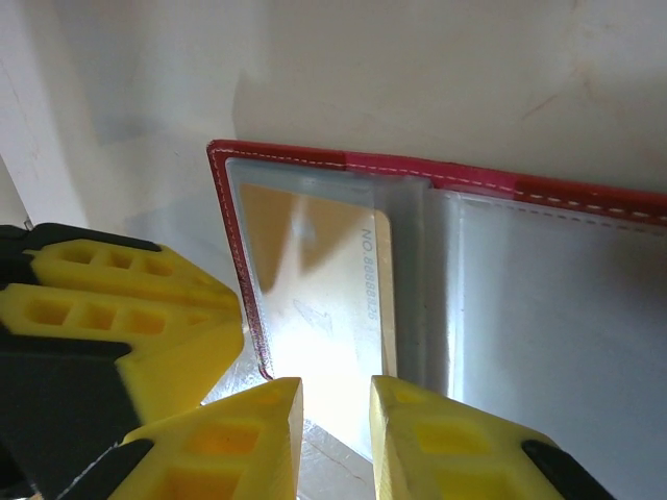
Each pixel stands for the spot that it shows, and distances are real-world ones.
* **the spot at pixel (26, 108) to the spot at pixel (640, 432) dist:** 40 centimetres
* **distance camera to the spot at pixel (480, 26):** 7 centimetres
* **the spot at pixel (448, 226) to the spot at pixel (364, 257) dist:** 2 centimetres
